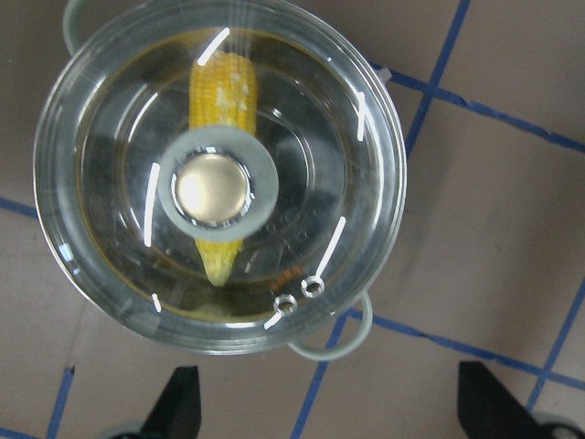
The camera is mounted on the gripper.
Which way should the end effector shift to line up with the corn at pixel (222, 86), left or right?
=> Left
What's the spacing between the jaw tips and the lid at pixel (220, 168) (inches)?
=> 4.5 in
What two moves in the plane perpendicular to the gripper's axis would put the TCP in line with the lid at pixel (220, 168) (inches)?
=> Left: 2.0 in / up: 3.1 in
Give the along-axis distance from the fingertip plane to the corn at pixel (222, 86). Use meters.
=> 0.153 m
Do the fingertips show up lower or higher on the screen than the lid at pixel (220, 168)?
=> Lower
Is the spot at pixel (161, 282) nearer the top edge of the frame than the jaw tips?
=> Yes
